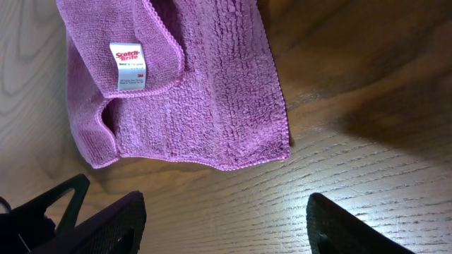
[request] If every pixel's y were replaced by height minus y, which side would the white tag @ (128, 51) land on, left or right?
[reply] left
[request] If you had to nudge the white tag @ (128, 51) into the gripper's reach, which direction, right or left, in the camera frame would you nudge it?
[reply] right
